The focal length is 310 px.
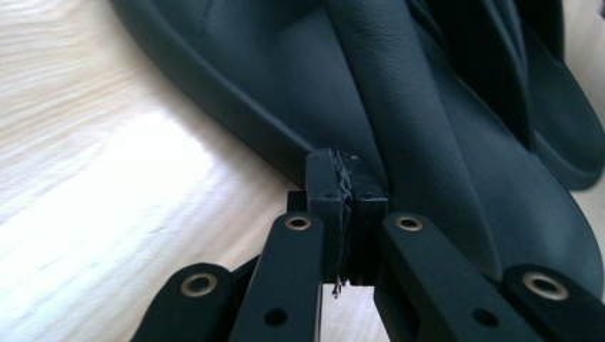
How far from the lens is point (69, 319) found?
0.089 metres

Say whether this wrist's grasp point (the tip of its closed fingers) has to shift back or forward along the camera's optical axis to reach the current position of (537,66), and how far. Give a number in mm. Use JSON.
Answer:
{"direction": "forward", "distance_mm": 130}

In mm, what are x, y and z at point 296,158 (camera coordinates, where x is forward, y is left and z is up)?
(107, 2, 4)

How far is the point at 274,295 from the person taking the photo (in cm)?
5.4

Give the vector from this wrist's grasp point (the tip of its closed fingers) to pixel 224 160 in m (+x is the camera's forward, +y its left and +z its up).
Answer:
(0.010, 0.040, 0.006)

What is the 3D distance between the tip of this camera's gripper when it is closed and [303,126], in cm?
2.1

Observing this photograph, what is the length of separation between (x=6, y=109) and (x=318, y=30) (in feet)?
0.393

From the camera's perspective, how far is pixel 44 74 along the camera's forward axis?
0.349 feet

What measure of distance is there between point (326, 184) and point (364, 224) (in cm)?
1.5

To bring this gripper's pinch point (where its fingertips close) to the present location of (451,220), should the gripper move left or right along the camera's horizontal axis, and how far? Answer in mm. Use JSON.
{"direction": "right", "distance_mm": 35}

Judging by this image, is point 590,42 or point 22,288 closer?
point 22,288

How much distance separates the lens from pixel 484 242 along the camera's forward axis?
9.3 cm

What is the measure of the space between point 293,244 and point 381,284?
0.097 ft

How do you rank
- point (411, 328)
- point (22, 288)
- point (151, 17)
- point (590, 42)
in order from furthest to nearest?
point (590, 42) → point (151, 17) → point (22, 288) → point (411, 328)

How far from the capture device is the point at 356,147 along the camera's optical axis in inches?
4.56

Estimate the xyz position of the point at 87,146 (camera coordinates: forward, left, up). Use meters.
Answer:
(0.105, 0.073, 0.009)

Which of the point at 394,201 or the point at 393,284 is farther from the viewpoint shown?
the point at 394,201

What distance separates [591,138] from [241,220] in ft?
0.889

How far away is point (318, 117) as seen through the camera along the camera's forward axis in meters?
0.118

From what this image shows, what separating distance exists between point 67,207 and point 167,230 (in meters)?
0.031

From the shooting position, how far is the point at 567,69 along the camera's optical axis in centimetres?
25.6

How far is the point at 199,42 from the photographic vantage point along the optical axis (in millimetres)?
102

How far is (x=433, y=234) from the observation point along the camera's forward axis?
0.069 metres

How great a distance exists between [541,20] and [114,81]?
0.299m

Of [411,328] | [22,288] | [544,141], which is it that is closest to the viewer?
[411,328]

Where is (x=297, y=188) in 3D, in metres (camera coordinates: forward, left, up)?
(0.119, 0.002, -0.007)

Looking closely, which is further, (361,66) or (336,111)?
(336,111)
